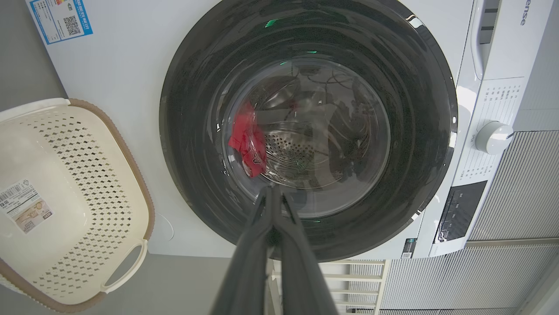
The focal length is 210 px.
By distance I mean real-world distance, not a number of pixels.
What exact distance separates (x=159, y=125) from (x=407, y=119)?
0.385 m

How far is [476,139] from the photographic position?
1.112 ft

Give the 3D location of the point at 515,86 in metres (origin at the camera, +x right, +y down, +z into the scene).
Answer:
(0.349, -0.095, 0.298)

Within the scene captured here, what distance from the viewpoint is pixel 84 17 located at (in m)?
0.316

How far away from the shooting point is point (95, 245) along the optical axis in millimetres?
369

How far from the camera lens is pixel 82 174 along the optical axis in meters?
0.402

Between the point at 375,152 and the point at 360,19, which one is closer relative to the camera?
the point at 360,19

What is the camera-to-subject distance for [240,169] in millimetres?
433

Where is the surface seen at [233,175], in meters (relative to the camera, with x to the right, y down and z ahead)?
(-0.088, 0.046, 0.424)

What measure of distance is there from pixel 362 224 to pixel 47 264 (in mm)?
525

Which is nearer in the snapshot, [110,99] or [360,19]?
[360,19]

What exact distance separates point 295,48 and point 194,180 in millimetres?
280

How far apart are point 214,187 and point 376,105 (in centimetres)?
31.9

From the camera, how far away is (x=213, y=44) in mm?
286

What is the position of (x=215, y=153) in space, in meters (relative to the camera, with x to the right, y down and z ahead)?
(-0.113, 0.004, 0.391)

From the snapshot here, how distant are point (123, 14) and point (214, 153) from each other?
9.84 inches

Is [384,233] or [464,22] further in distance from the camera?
[384,233]

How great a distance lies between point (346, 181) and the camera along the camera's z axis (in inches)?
16.56

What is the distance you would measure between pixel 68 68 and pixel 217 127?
27.9 centimetres

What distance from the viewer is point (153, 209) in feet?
1.413

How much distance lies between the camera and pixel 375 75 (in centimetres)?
31.0
